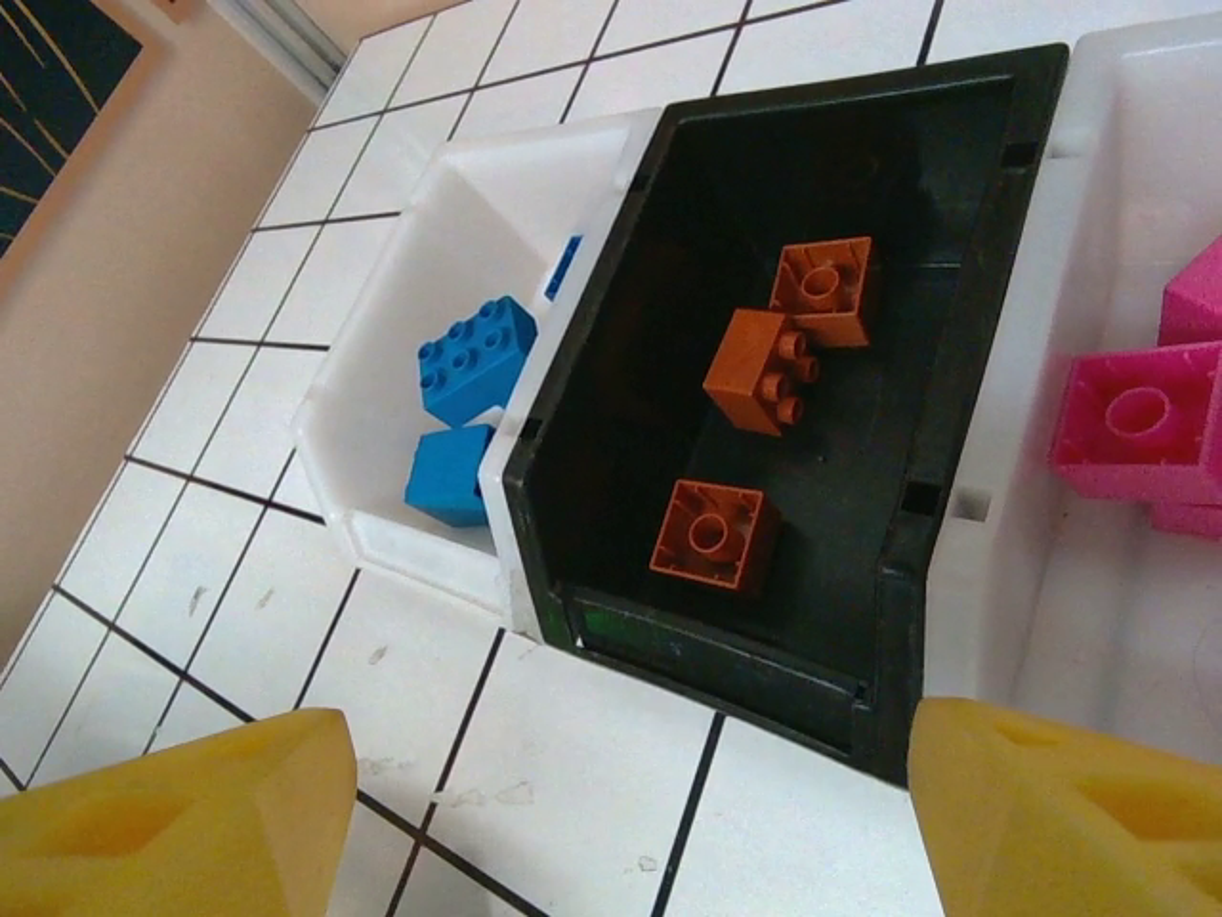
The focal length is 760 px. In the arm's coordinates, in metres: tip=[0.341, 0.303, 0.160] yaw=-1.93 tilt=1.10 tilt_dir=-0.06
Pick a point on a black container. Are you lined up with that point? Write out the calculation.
Black container: at (917, 191)
Spot straight below the gripper: (904, 841)
Offset right in the image ≈ 0.052 m
Offset up in the image ≈ 0.173 m
Image right, in the arm's axes = (cos(yaw), sin(yaw)) = (cos(-1.93), sin(-1.93)) = (-0.352, -0.936)
Image up, in the arm's axes = (-sin(yaw), cos(yaw)) = (0.936, -0.352)
Move = offset right × image right + offset up × image up = 0.052 × (-0.352, -0.936) + 0.173 × (0.936, -0.352) = (0.144, -0.110) m
Goal = tip + move = (0.341, 0.303) + (0.144, -0.110) = (0.485, 0.193) m
Distance to move = √(0.144² + (-0.110)²) = 0.181 m
Lined up (within 0.02 m)? 0.181 ≥ 0.02, so no
